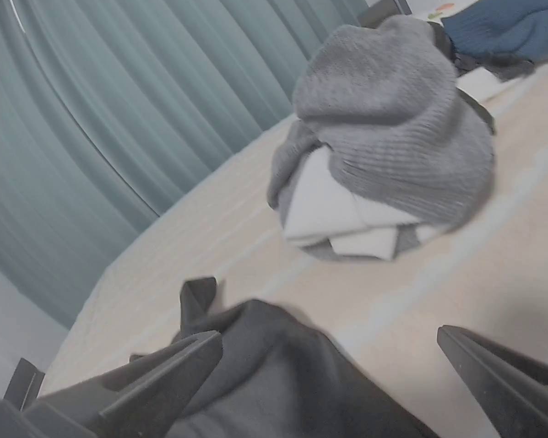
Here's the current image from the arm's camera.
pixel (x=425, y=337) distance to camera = 83 mm.
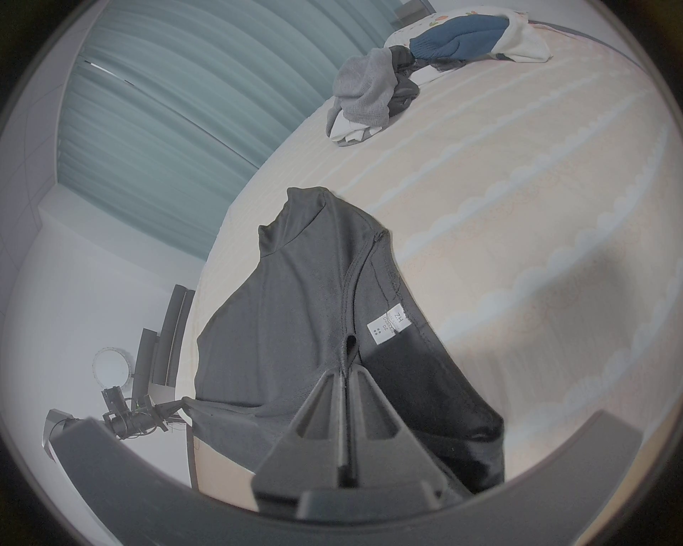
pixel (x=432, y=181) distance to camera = 167 mm.
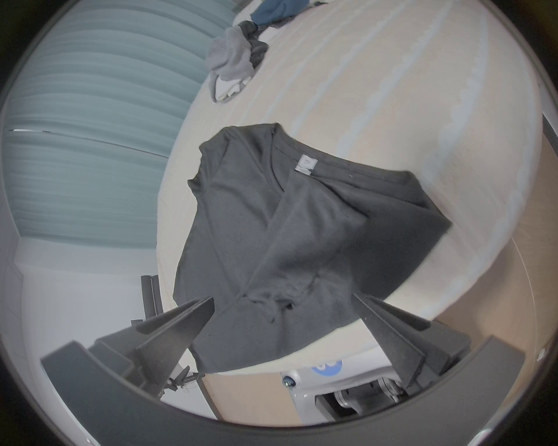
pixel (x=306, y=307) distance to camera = 130 mm.
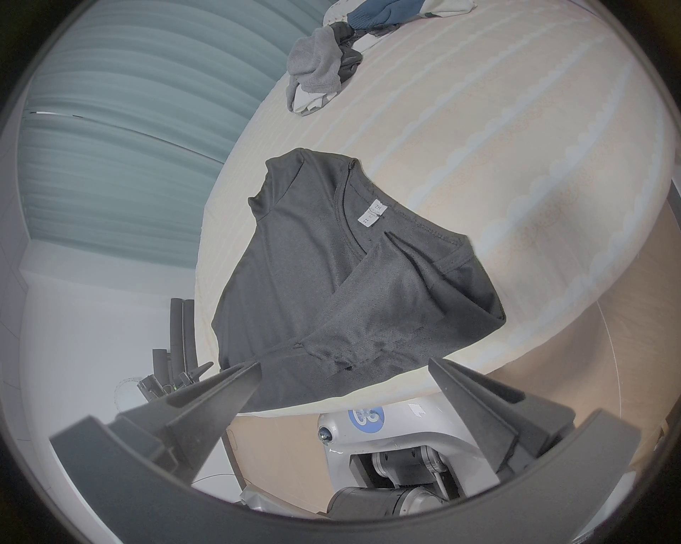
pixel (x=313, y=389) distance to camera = 211 mm.
